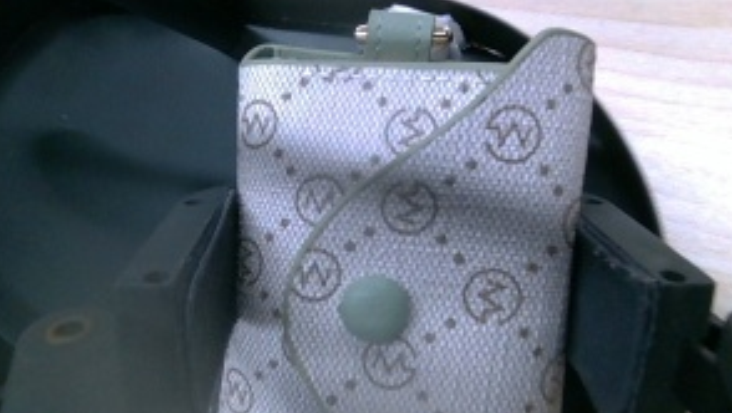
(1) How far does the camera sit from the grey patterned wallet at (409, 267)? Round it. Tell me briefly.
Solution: It's roughly 7 centimetres from the lens.
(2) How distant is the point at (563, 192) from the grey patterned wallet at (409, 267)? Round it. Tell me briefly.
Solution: ~2 centimetres
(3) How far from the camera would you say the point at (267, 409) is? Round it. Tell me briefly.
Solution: Maybe 8 centimetres.
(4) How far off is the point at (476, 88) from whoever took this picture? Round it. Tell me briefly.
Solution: Somewhere near 7 centimetres.
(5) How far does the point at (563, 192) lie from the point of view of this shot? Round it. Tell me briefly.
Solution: Depth: 7 centimetres.
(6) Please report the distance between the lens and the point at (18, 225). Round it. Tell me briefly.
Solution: It's 23 centimetres away.
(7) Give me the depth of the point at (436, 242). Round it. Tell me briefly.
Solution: 7 centimetres.
